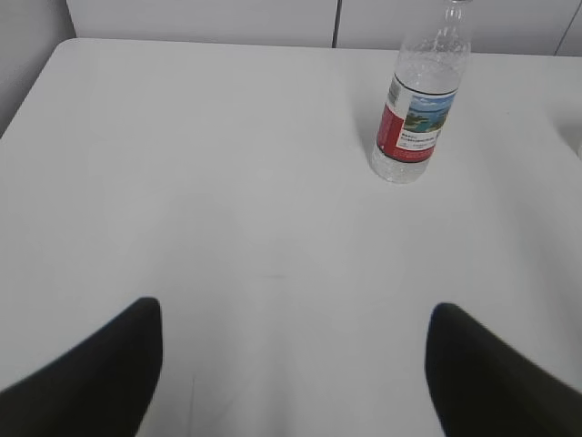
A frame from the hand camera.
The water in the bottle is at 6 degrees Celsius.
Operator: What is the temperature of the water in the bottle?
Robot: The water is at 6 degrees Celsius.
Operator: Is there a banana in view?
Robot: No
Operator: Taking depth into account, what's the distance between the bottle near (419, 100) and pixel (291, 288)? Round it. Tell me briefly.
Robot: Roughly 21 cm.
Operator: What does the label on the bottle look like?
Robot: It is mostly red, with a colourful picture of a landscape on it.
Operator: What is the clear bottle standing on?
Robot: A white surface
